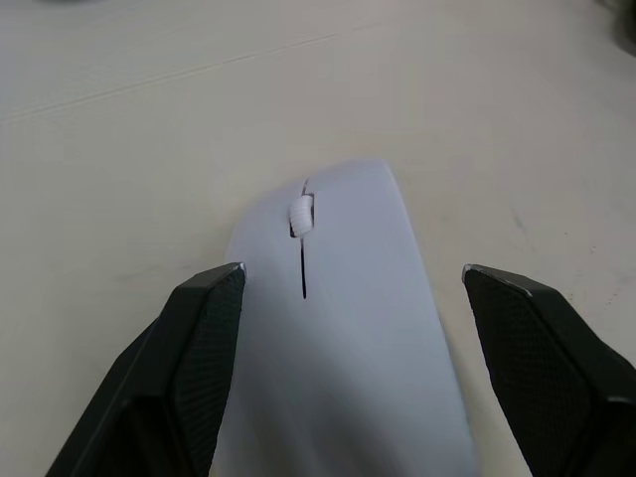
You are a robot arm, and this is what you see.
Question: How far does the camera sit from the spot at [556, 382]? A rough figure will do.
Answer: approx. 6 cm

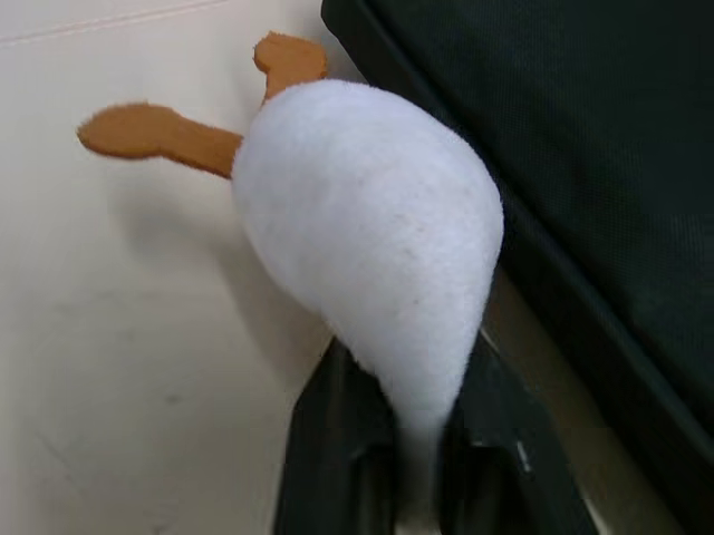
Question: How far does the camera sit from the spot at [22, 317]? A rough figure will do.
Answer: approx. 10 cm

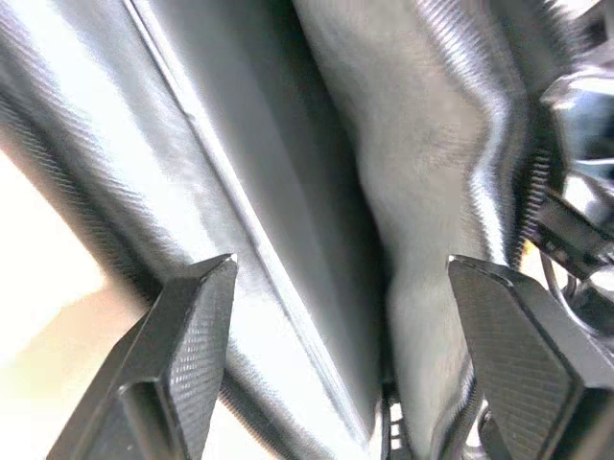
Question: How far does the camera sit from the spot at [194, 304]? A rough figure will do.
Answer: approx. 7 cm

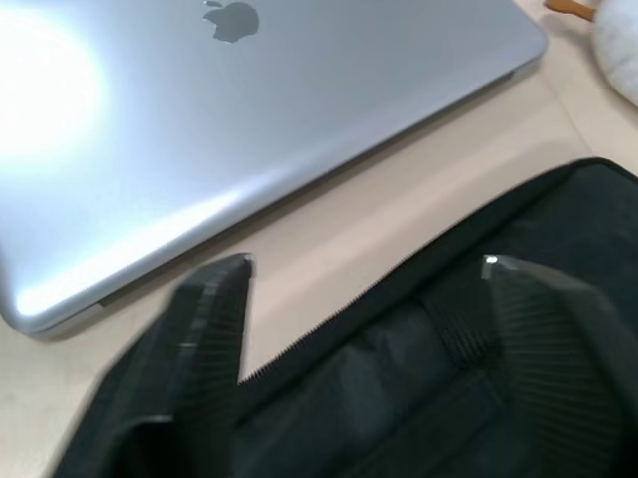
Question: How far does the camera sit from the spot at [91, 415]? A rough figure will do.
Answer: approx. 7 cm

